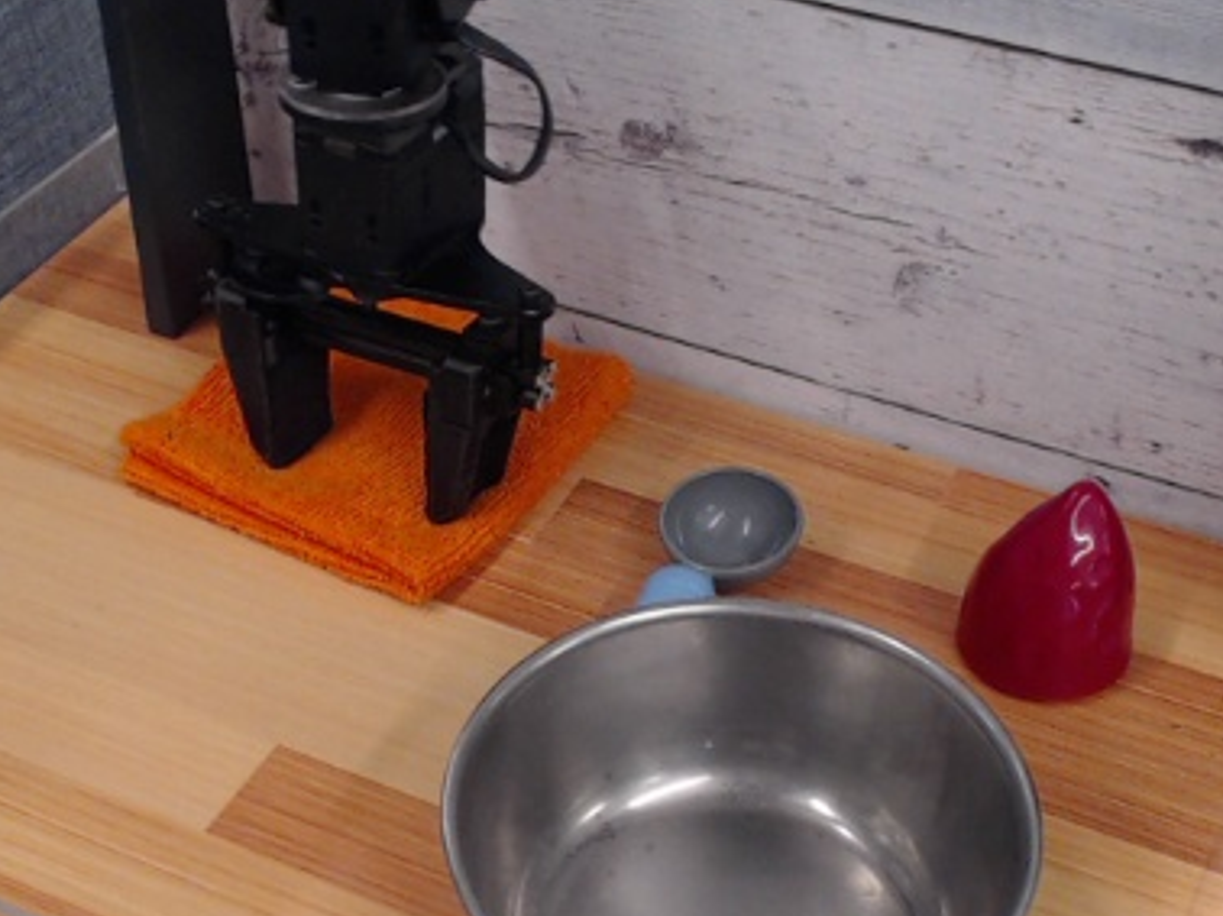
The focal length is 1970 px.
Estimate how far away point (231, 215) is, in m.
0.510
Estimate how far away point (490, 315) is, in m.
0.476
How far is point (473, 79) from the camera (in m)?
0.481
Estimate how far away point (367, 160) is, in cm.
46.2
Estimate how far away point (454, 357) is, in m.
0.488
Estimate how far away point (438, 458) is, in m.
0.503
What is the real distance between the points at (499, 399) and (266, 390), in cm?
6.8
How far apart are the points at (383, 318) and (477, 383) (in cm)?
4.2
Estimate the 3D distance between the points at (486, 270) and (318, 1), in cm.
7.9
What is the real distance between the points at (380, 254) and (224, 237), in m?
0.053
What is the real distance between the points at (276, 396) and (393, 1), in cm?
12.1
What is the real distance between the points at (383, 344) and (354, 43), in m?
0.081
